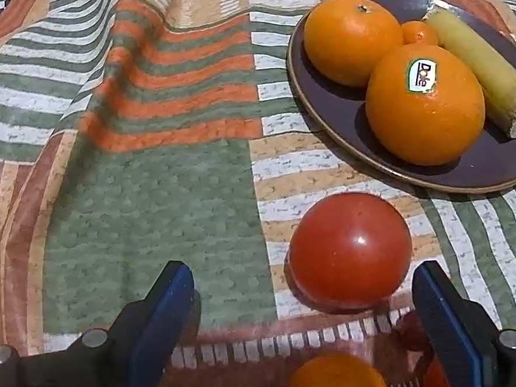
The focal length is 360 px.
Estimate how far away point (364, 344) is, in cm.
13.9
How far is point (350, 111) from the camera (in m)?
0.211
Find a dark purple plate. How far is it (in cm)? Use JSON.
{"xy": [496, 163], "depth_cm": 19.7}
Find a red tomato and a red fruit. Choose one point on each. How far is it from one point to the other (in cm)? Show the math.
Red tomato: at (350, 244), depth ≈ 12.6 cm
Red fruit: at (408, 329), depth ≈ 13.7 cm
Gap in the image plane ≈ 4.9 cm
Depth gap = 13.7 - 12.6 = 1.1 cm
Total distance = sqrt(gap in the image plane^2 + depth gap^2) = sqrt(4.9^2 + 1.1^2) = 5.0 cm
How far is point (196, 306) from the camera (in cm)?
14.0
